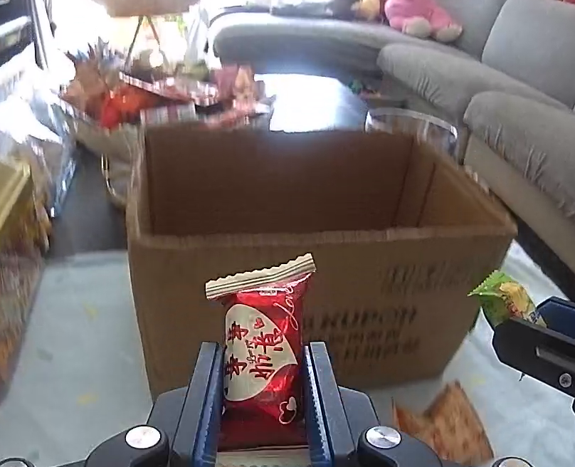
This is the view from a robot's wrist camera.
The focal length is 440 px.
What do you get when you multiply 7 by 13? Multiplying 7 by 13 gives 91.
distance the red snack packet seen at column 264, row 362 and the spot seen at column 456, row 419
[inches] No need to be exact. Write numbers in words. Eight inches
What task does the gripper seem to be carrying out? Moving small packets, likely into a box
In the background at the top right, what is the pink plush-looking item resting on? A grey sofa
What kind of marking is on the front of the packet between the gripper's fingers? White Chinese-style characters
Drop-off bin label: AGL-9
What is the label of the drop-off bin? The drop-off bin is labelled AGL-9.
